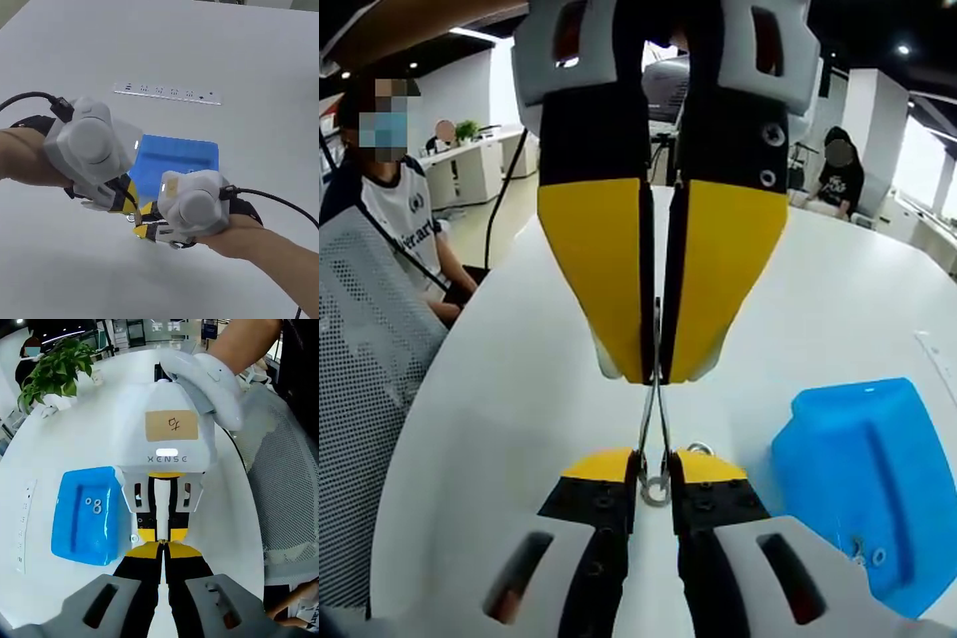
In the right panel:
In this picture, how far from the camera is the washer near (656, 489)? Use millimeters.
142 mm
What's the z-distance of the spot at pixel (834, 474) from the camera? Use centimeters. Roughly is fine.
14 cm
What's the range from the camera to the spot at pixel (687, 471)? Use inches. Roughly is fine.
3 in
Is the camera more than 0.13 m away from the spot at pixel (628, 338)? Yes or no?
no
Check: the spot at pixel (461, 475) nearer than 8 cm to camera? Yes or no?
no
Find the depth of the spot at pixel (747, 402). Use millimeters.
189 mm
